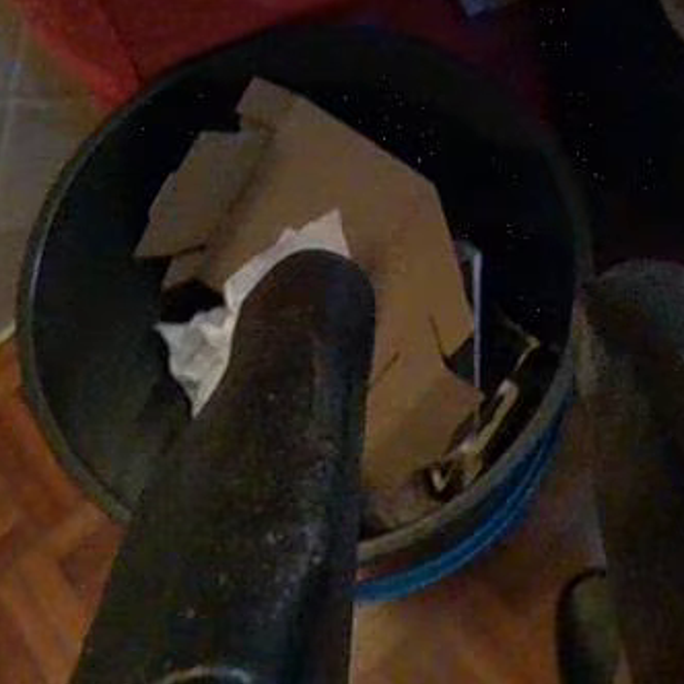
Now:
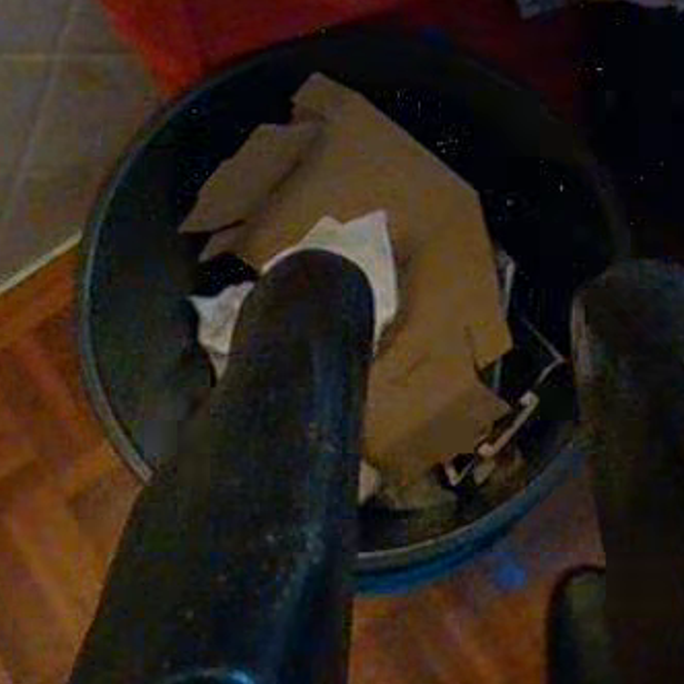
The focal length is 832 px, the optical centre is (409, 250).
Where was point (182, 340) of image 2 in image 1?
[151, 374]
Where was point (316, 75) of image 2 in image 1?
[256, 79]
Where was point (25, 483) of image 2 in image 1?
[15, 548]
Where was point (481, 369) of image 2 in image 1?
[448, 358]
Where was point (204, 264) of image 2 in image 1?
[168, 291]
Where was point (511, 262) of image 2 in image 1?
[478, 253]
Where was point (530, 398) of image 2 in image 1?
[509, 387]
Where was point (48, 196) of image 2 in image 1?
[20, 250]
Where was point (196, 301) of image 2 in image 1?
[164, 330]
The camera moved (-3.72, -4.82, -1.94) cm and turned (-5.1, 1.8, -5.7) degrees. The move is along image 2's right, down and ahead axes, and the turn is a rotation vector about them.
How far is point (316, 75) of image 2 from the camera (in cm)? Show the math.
In image 1: (256, 79)
Lens distortion: small
Corrected for the turn = (256, 79) rotated by (5.1, -1.8, 5.7) degrees = (247, -17)
Parallax in y = -17 − 75 = -92 px
Pixels from centre = -17 − 250 = -267 px
Depth = (focal length × move down − pixels from centre × move ahead) ÷ parallax = (832 × (-4.82) − (-267) × (-1.94)) ÷ (-92) = (-4010.24 − 517.98) ÷ (-92) = -4528.22 ÷ (-92) = 49.2 cm
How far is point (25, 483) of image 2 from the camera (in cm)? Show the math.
In image 1: (15, 548)
Lens distortion: small
Corrected for the turn = (15, 548) rotated by (5.1, -1.8, 5.7) degrees = (-31, 430)
Parallax in x = -31 − 25 = -56 px
Pixels from centre = -31 − 409 = -440 px
Depth = (focal length × move right − pixels from centre × move ahead) ÷ parallax = (832 × (-3.72) − (-440) × (-1.94)) ÷ (-56) = (-3095.04 − 853.6) ÷ (-56) = -3948.64 ÷ (-56) = 70.5 cm
